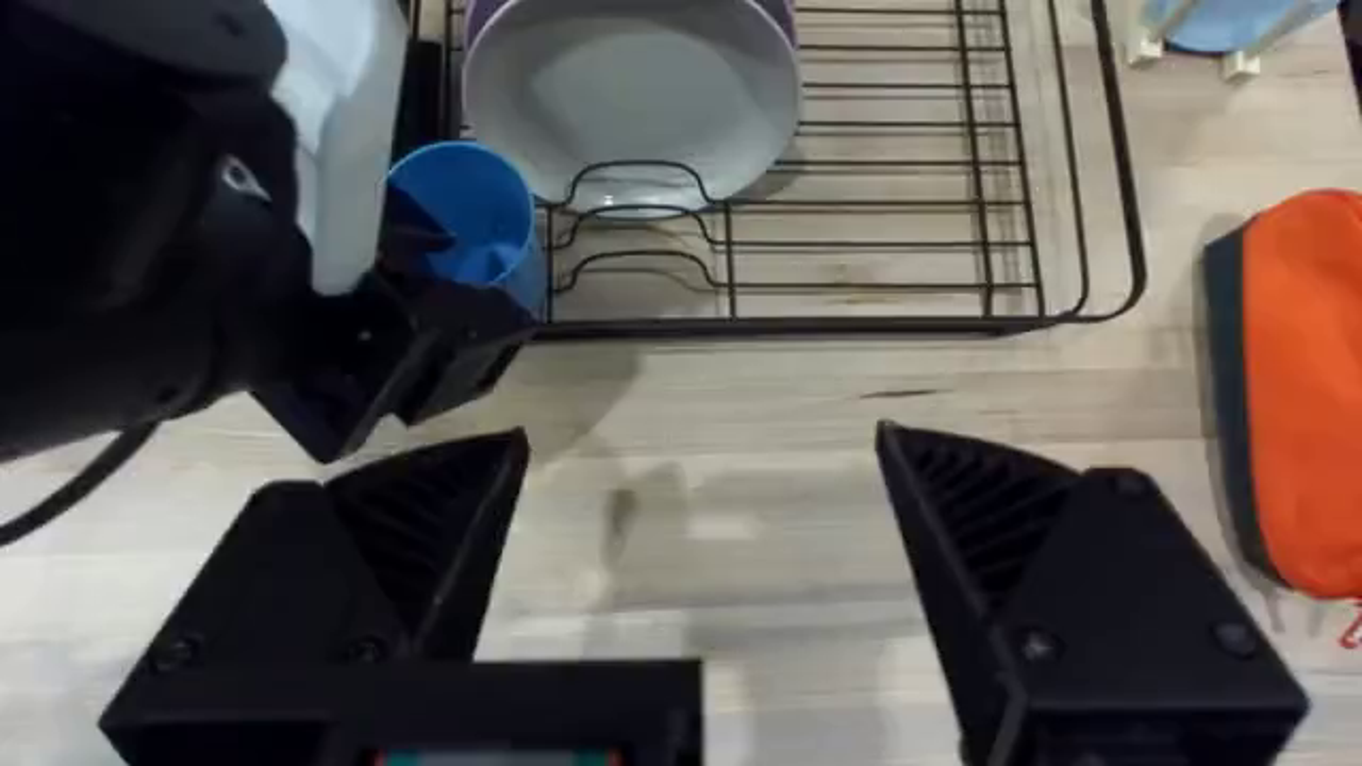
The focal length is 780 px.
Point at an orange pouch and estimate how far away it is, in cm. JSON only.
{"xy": [1299, 405], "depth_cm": 42.4}
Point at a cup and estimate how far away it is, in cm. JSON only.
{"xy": [462, 213], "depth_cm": 41.9}
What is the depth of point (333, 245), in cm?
20.3
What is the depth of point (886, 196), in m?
0.499
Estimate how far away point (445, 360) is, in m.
0.251
